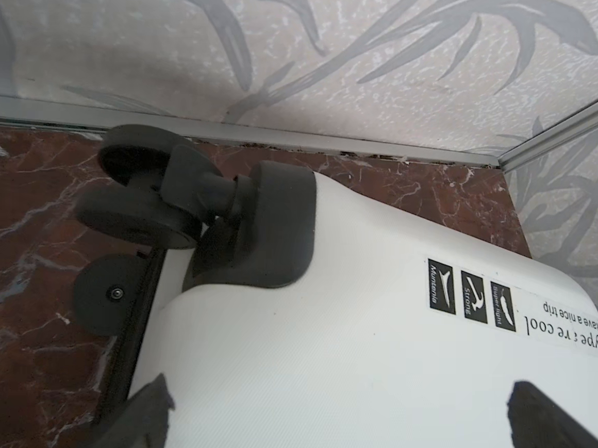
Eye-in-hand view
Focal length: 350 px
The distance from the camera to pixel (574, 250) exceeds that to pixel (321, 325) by forty-six centimetres.
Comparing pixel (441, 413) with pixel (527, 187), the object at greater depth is pixel (527, 187).
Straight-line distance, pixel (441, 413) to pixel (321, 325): eight centimetres.
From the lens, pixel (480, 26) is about thirty-six centimetres away.
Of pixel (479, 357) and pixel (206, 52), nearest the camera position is pixel (479, 357).
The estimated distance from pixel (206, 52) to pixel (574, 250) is seventy-one centimetres.
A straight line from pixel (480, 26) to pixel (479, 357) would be thirty-three centimetres long.
